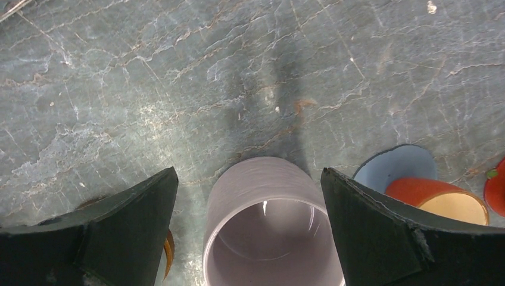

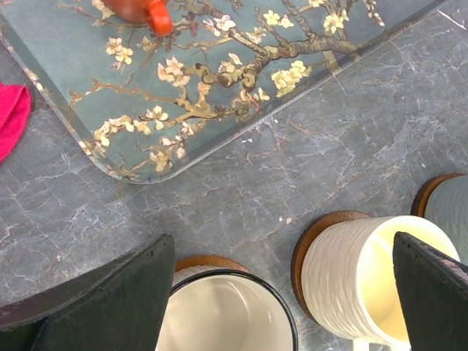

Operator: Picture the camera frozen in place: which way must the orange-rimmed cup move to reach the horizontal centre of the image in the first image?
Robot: Left.
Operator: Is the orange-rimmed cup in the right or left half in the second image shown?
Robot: Left.
